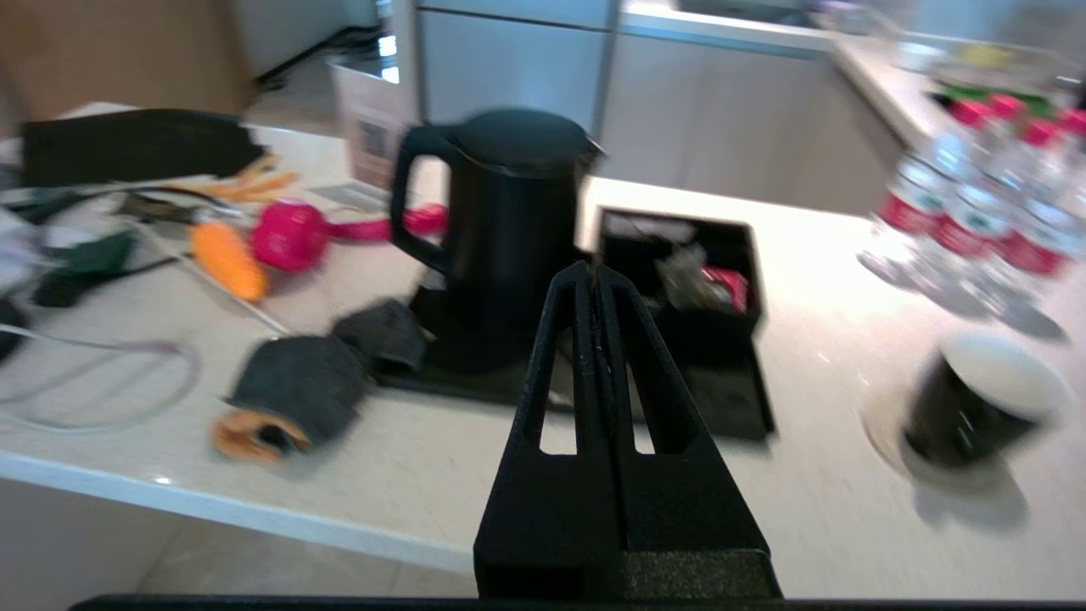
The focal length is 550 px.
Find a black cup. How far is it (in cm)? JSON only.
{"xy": [993, 393], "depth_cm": 44.5}
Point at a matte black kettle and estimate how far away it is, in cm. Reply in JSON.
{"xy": [518, 154], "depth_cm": 45.5}
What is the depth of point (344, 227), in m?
0.648
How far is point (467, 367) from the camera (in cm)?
51.1
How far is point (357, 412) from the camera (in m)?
0.468
